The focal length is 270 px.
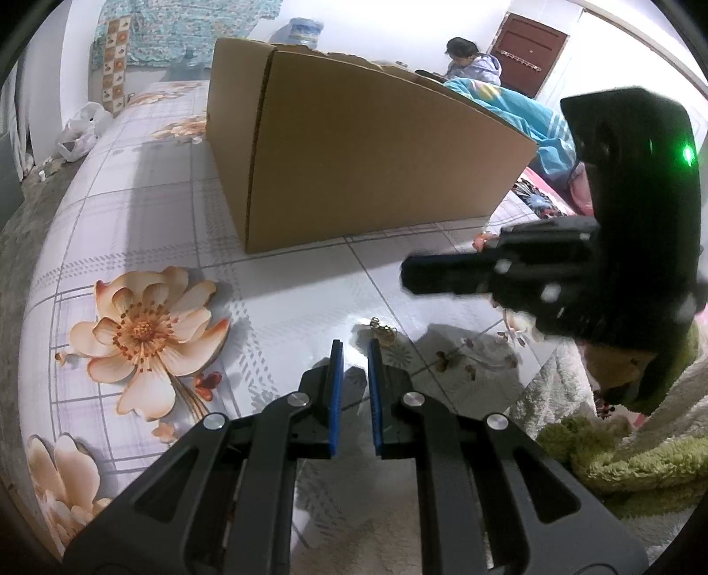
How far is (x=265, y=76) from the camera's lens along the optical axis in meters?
0.079

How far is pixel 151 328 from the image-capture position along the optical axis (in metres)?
0.103

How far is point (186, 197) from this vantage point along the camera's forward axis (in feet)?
0.551

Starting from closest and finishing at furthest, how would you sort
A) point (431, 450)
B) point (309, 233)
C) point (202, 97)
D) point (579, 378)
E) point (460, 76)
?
point (431, 450) < point (309, 233) < point (579, 378) < point (202, 97) < point (460, 76)

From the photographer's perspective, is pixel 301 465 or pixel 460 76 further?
pixel 460 76

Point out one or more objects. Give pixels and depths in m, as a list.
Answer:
- flowered tablecloth (146, 327): 0.102 m
- person (471, 62): 1.281 m
- large open cardboard box (354, 168): 0.141 m

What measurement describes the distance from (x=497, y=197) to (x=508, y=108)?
73.0 centimetres

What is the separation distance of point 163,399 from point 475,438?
118mm

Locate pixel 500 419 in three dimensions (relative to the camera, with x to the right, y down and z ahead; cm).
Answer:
(4.1, 4.0, 6.3)

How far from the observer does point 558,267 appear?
0.309 feet

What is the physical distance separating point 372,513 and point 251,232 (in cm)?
15.4

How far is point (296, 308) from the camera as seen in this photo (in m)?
0.142

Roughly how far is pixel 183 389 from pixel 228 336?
1.39 inches

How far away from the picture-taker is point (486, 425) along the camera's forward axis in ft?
0.198

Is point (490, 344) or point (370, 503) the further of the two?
point (490, 344)

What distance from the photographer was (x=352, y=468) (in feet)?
0.320

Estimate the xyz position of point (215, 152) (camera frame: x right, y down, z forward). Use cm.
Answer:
(-12.7, -11.7, 20.2)

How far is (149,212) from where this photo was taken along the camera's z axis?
146mm
